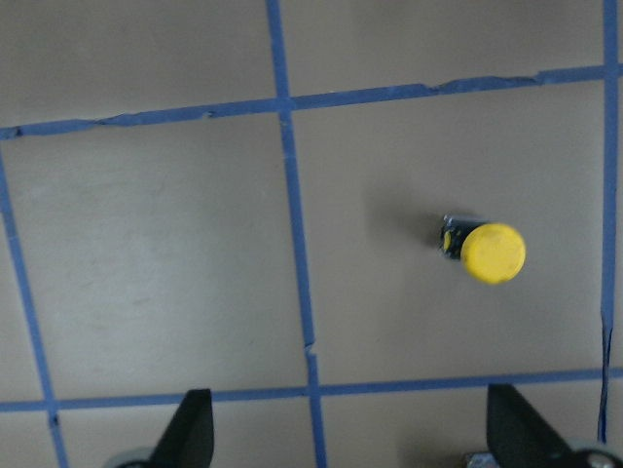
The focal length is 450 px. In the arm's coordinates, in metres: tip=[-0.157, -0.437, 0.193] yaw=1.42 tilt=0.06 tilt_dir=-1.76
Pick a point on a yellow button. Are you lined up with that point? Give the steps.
Yellow button: pixel (494, 248)
Spot straight below the gripper: (343, 277)
Gap right in the image ≈ 0.093 m
Gap up in the image ≈ 0.033 m
Image right, in the arm's axes = (cos(yaw), sin(yaw)) = (cos(1.42), sin(1.42)) = (0.150, 0.989)
Image up, in the arm's axes = (-sin(yaw), cos(yaw)) = (-0.989, 0.150)
Move = gap right * image right + gap up * image up = 0.093 * (0.150, 0.989) + 0.033 * (-0.989, 0.150) = (-0.019, 0.097) m
Target = tip + move = (-0.157, -0.437) + (-0.019, 0.097) = (-0.176, -0.340) m
Length of the move = sqrt((-0.019)^2 + 0.097^2) = 0.099 m
Lined up (within 0.02 m)? 0.099 >= 0.02, so no
